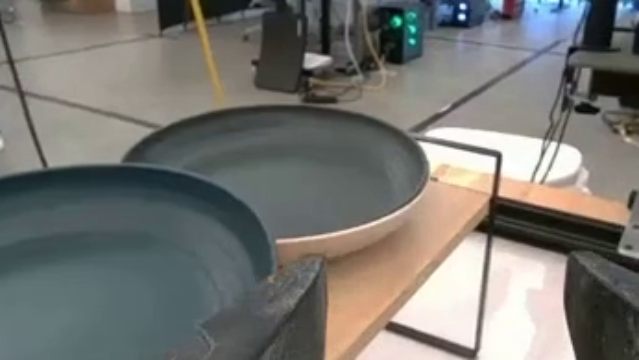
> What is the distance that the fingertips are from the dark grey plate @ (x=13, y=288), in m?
0.221 metres.
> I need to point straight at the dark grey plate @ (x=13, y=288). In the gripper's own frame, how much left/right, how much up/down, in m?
Left 0.170 metres; down 0.072 metres.
